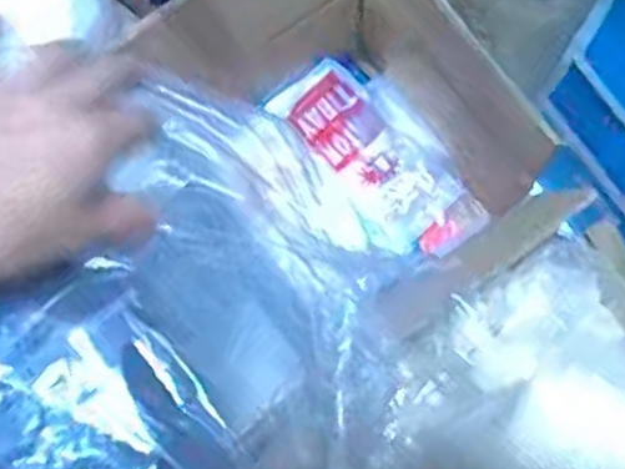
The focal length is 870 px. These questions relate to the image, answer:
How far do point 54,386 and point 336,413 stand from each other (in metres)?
0.163

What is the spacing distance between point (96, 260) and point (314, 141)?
0.464 metres

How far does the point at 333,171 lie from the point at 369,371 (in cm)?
35.6

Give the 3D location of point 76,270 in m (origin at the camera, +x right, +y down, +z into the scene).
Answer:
(-0.104, 0.016, 0.389)

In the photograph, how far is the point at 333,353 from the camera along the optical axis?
1.594 ft

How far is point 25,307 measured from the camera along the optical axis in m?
0.381

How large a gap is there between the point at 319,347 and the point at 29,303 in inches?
6.48

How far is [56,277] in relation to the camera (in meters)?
0.386

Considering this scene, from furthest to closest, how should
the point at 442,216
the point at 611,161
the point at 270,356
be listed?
the point at 442,216 > the point at 611,161 > the point at 270,356

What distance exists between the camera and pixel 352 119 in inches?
32.95

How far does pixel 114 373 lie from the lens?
15.32 inches

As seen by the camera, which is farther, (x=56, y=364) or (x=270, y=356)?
(x=270, y=356)

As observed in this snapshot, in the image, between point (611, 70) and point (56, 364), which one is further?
point (611, 70)

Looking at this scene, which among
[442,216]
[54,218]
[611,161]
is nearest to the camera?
[54,218]

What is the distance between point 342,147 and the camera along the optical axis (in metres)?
0.831

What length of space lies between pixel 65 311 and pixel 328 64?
51.0 centimetres

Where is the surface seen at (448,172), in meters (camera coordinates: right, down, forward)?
(0.130, -0.059, 0.825)

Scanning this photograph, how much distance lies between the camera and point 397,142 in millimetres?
831

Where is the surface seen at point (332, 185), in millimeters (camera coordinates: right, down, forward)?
(19, -47, 823)

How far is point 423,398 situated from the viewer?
53.7cm

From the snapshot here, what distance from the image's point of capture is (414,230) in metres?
0.817

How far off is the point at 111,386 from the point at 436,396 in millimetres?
226

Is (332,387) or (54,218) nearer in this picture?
(54,218)
